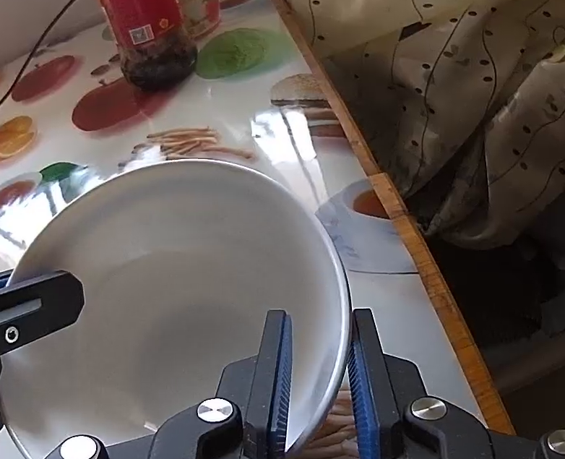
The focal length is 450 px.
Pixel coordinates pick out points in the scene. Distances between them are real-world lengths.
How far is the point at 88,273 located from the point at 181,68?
9.15 inches

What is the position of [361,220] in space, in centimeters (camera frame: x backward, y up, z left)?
(-21.4, 0.4, -3.8)

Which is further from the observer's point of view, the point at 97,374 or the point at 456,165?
the point at 456,165

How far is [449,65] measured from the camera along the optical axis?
354 millimetres

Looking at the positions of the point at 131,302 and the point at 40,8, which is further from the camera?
the point at 40,8

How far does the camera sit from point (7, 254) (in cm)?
25.1

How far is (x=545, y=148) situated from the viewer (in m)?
0.339

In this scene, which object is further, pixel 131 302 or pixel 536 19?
pixel 536 19

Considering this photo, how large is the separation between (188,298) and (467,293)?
410 millimetres

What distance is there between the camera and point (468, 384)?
155mm

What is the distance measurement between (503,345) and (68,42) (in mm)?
649

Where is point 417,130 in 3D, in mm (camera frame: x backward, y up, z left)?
(-402, 94, -129)

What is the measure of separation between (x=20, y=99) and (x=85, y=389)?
15.16 inches

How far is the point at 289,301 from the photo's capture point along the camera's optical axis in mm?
142

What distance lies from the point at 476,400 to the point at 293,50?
293mm

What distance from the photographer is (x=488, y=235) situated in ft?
1.339

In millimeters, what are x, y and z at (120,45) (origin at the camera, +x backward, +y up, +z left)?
(-312, 142, 130)

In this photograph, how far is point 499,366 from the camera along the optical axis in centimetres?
46.7

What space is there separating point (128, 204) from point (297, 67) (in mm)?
213

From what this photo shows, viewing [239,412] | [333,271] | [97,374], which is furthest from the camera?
[97,374]

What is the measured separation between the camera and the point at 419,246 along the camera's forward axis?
7.90 inches

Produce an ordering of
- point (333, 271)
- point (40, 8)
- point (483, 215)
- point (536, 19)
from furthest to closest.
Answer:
point (40, 8) > point (483, 215) > point (536, 19) > point (333, 271)

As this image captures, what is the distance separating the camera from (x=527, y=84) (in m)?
0.325
